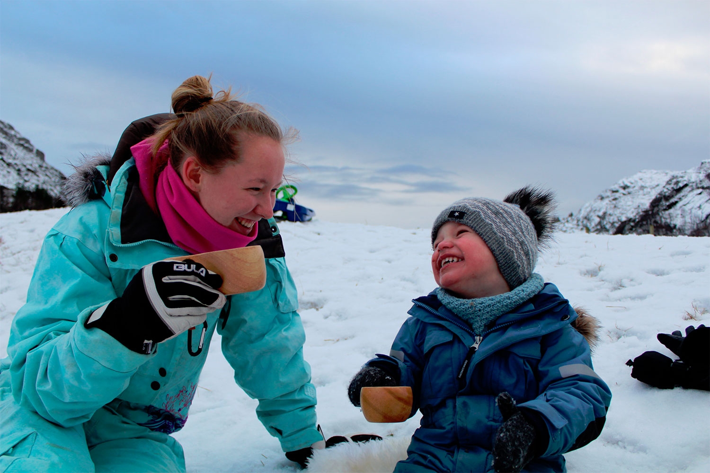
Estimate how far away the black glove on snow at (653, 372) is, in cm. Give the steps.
Edge pixels: (626, 363), (674, 384)
True size ≈ 27.9 cm
Apparent size = sqrt((674 - 626)^2 + (384 - 363)^2) = 52 px
Focal length ≈ 500 px
Distance from the camera = focal length * true size / apparent size = 500 * 27.9 / 52 = 268.3 cm
